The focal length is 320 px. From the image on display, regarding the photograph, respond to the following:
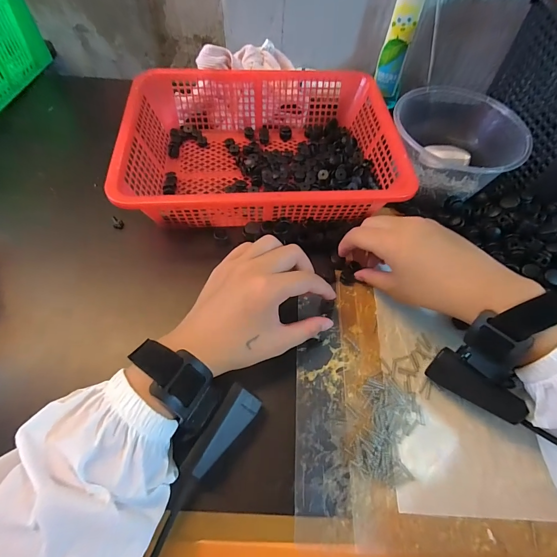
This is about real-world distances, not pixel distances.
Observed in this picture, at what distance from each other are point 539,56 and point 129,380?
49.1 centimetres

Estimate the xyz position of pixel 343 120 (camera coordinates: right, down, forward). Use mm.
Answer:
(90, -220, 440)

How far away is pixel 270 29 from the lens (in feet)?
1.452

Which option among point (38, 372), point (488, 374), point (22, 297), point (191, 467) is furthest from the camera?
point (22, 297)

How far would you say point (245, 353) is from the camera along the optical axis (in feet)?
0.793

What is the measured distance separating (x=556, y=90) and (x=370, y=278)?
26.0 cm

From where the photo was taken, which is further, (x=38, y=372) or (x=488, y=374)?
(x=38, y=372)

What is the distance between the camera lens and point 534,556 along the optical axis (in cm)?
22.6

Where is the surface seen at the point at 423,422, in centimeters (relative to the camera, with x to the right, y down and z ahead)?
(12.3, 12.2, 26.8)

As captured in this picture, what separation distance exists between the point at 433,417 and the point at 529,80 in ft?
1.204

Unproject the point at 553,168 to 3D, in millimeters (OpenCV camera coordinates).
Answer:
(283, -113, 325)

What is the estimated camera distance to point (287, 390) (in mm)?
282

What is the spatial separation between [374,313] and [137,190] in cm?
27.5

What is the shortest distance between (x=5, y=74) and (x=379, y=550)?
27.71 inches

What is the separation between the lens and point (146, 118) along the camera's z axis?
0.375m

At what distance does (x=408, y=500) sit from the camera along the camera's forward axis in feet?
0.790

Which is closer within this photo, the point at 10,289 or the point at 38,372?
the point at 38,372

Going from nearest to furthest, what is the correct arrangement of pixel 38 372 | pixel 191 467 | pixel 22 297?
pixel 191 467 < pixel 38 372 < pixel 22 297

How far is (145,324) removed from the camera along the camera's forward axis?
0.307 m

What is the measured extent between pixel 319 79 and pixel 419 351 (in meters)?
0.358

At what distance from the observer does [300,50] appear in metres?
0.468

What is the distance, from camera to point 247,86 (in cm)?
40.8
